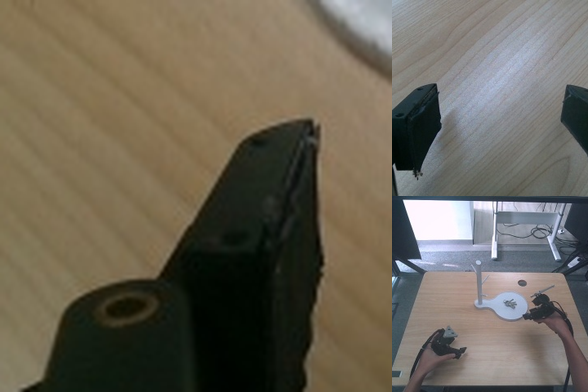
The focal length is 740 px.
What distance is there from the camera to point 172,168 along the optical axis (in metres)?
0.21

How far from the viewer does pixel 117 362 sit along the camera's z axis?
0.219 feet

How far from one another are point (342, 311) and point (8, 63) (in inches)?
4.86

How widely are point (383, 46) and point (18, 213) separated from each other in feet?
0.36

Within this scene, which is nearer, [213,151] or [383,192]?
[383,192]

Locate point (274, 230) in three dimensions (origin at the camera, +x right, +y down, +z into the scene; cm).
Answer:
(0.8, 0.3, 7.6)

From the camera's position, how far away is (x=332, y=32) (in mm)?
199

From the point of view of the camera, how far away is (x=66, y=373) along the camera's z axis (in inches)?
2.63

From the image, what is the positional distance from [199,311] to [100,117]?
151mm

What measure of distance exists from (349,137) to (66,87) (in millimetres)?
85

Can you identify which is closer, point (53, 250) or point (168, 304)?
point (168, 304)

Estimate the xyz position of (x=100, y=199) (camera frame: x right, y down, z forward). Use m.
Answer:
(-0.024, 0.000, 0.217)

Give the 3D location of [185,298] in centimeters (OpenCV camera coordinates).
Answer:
(-0.1, 1.0, 7.4)

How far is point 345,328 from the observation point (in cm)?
18.4

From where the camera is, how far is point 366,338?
7.16 inches

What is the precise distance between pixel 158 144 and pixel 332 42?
0.181ft

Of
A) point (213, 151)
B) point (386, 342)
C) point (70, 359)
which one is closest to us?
point (70, 359)

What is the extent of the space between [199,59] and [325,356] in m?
0.09

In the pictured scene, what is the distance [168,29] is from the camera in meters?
0.22

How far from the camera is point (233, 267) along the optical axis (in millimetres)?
73

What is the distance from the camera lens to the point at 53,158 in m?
0.23

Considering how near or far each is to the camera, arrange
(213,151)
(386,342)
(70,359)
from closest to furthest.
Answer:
(70,359), (386,342), (213,151)

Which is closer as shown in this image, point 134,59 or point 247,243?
point 247,243
